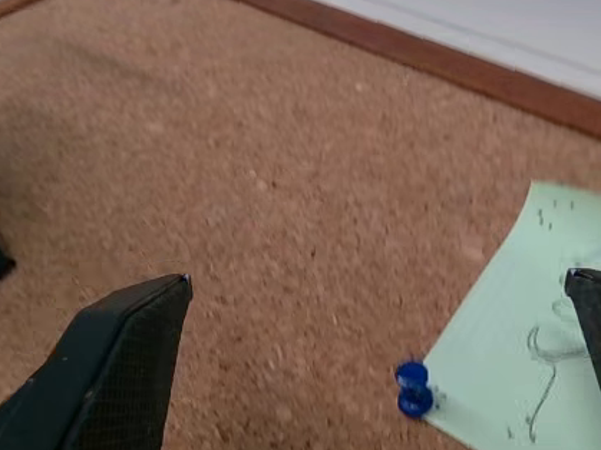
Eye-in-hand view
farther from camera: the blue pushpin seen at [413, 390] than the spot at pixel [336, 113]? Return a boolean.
false
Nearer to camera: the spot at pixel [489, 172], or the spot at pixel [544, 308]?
spot at pixel [544, 308]
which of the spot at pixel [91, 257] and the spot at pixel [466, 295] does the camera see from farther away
spot at pixel [91, 257]
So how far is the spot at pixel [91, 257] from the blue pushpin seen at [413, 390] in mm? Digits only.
100
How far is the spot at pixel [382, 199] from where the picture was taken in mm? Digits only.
166
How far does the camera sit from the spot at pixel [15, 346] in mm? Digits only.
145
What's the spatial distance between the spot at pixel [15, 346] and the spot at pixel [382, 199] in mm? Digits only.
106
